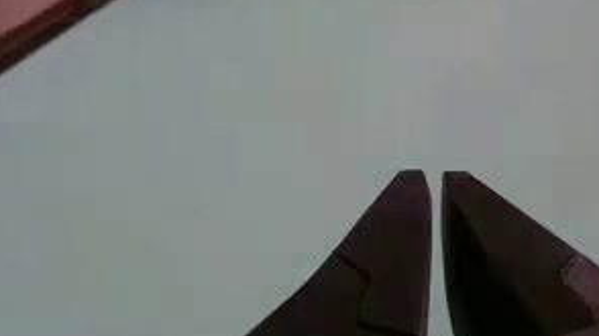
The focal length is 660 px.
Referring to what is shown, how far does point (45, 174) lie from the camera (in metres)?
0.314

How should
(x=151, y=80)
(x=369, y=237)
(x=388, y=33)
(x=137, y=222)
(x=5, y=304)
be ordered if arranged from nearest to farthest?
(x=369, y=237)
(x=5, y=304)
(x=137, y=222)
(x=151, y=80)
(x=388, y=33)

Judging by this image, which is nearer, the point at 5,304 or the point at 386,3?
the point at 5,304

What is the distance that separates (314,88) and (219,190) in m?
0.082

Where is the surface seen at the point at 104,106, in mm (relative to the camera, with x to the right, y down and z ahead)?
(-93, -31, 336)

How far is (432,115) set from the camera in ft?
1.230

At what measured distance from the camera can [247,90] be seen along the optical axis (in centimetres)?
35.7

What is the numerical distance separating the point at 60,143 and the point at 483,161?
0.715 feet

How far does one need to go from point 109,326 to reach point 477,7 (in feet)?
0.967

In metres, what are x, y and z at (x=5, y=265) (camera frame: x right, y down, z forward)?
(-0.118, 0.039, 0.291)

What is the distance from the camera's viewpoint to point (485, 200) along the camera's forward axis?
0.091 meters

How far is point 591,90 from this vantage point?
0.411 metres

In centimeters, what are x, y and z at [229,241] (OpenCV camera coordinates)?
(-3.1, 3.3, 31.5)

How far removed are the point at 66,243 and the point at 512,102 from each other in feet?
0.838

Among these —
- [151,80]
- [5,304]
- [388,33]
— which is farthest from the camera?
[388,33]

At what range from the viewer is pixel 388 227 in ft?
0.270

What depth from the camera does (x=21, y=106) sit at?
0.327 m

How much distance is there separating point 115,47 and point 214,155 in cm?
8.0

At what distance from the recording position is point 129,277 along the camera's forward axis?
0.979 ft

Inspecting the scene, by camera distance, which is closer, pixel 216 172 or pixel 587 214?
pixel 216 172

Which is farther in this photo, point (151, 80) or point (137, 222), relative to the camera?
point (151, 80)

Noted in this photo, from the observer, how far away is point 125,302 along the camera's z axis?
0.293 metres
